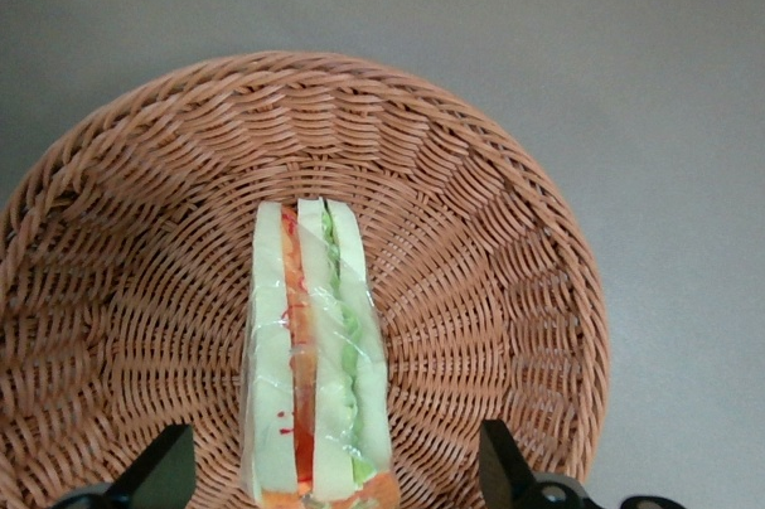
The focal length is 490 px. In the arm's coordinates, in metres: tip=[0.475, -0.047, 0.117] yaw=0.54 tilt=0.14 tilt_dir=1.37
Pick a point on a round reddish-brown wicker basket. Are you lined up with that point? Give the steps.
Round reddish-brown wicker basket: at (503, 270)
Going straight down, the gripper lands at: (369, 411)
Error right in the picture ≈ 0.074 m
Error up in the picture ≈ 0.041 m
Picture right, in the arm's axes = (cos(yaw), sin(yaw)) = (cos(0.54), sin(0.54)) = (0.858, 0.514)
Picture up, in the arm's axes = (-sin(yaw), cos(yaw)) = (-0.514, 0.858)
Move = error right × picture right + error up × picture up = 0.074 × (0.858, 0.514) + 0.041 × (-0.514, 0.858) = (0.042, 0.073) m
Target = tip + move = (0.475, -0.047) + (0.042, 0.073) = (0.517, 0.026) m
Length of the move = √(0.042² + 0.073²) = 0.084 m
Lined up (within 0.02 m)? 0.084 ≥ 0.02, so no
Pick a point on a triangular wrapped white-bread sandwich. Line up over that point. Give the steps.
Triangular wrapped white-bread sandwich: at (314, 374)
Going straight down, the gripper lands at: (369, 411)
Error right in the picture ≈ -0.019 m
Error up in the picture ≈ 0.013 m
Picture right, in the arm's axes = (cos(yaw), sin(yaw)) = (cos(0.54), sin(0.54)) = (0.858, 0.514)
Picture up, in the arm's axes = (-sin(yaw), cos(yaw)) = (-0.514, 0.858)
Move = error right × picture right + error up × picture up = -0.019 × (0.858, 0.514) + 0.013 × (-0.514, 0.858) = (-0.023, 0.001) m
Target = tip + move = (0.475, -0.047) + (-0.023, 0.001) = (0.452, -0.046) m
Length of the move = √((-0.023)² + 0.001²) = 0.023 m
Lined up already (within 0.02 m)? 0.023 ≥ 0.02, so no
